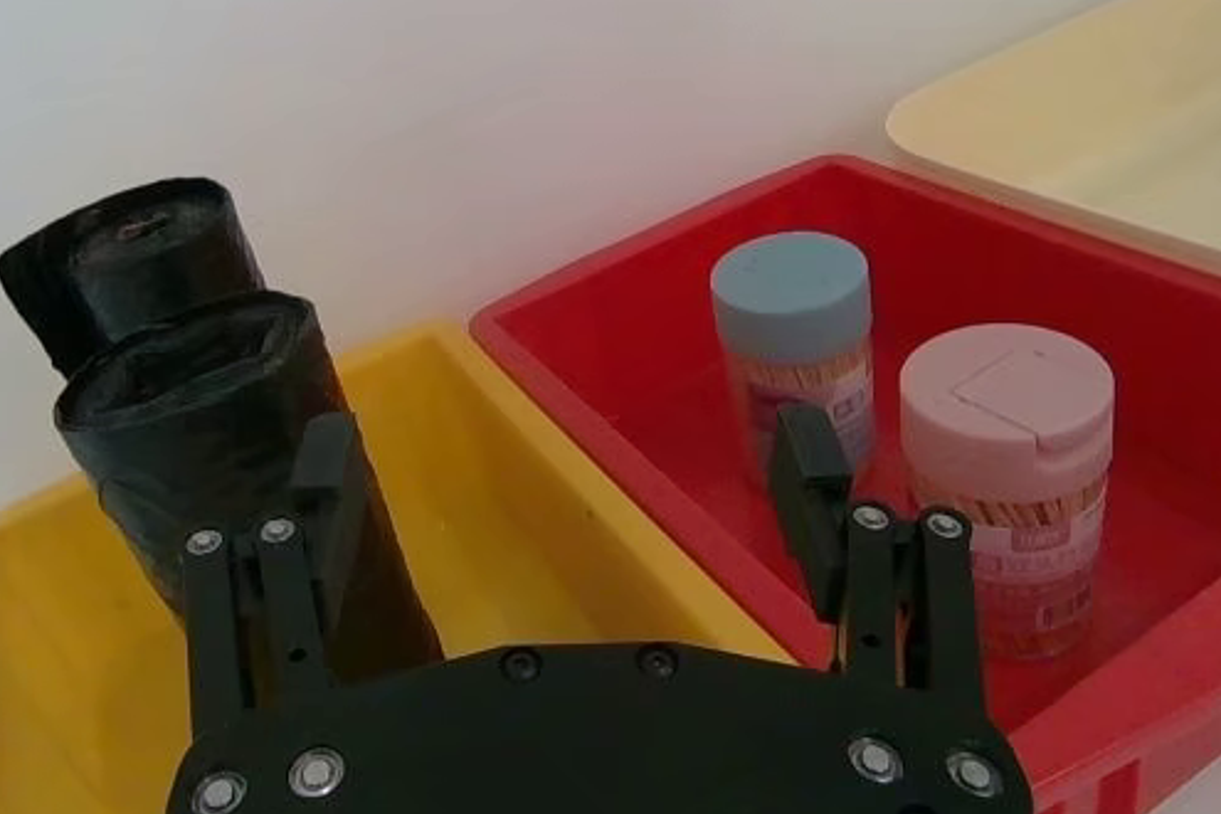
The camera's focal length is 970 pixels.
Measure longest side of the pink-lidded jar seen at (1010, 405).
=> 9.1 cm
closest to cam between the yellow bin seen at (526, 546) and the pink-lidded jar seen at (1010, 405)?
=> The pink-lidded jar
